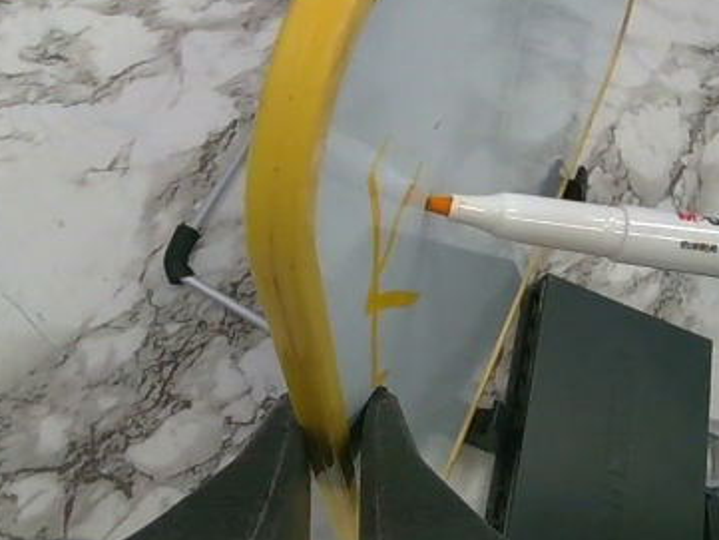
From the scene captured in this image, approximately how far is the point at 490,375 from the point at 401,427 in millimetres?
254

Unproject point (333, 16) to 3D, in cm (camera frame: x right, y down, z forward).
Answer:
(-0.2, -2.3, 7.4)

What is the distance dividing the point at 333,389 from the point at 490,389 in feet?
0.884

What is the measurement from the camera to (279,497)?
0.306 feet

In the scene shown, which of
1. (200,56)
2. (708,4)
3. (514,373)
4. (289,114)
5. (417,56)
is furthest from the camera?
(708,4)

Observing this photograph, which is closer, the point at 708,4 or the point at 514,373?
the point at 514,373

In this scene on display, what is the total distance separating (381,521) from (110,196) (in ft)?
0.957

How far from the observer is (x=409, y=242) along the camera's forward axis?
12.8cm

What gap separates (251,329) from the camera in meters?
0.345

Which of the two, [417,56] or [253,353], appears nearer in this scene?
[417,56]

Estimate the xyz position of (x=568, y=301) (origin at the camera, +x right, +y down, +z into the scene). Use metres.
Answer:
(0.101, 0.016, 0.376)

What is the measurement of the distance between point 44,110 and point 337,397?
290 millimetres

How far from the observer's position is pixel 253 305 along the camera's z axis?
0.349 meters

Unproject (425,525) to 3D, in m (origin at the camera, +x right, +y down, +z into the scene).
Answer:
(0.007, 0.028, 0.084)

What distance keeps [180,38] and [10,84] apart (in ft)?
0.274

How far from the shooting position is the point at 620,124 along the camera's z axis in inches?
18.60

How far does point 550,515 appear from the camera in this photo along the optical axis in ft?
1.078

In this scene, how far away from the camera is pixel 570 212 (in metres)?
0.131

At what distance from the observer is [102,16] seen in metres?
0.383

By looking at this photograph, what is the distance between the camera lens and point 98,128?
359mm

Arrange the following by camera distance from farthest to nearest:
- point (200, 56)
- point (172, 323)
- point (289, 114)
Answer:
point (200, 56), point (172, 323), point (289, 114)

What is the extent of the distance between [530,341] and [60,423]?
0.210 m

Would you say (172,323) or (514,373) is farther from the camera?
(514,373)
